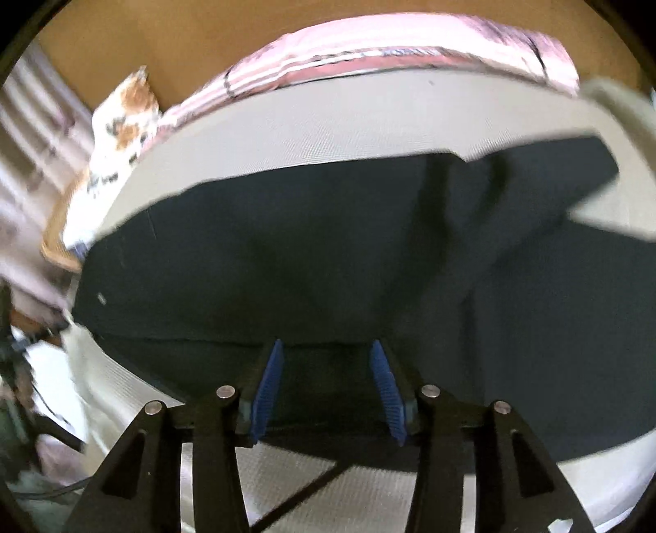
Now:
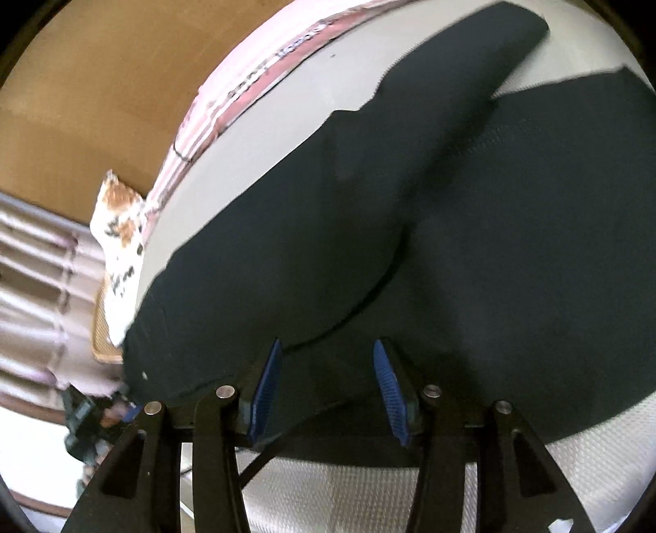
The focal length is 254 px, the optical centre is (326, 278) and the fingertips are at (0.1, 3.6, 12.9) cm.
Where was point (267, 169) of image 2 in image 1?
[337, 157]
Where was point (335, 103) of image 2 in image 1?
[427, 131]
